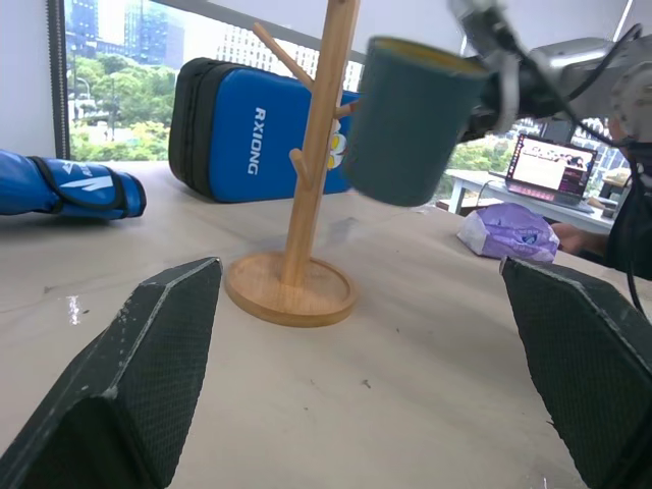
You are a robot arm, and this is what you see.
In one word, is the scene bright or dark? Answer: Bright
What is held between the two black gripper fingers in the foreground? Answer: Nothing, they're open and empty.
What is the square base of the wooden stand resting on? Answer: The base is round; it's on the table.
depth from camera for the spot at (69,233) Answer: 41 cm
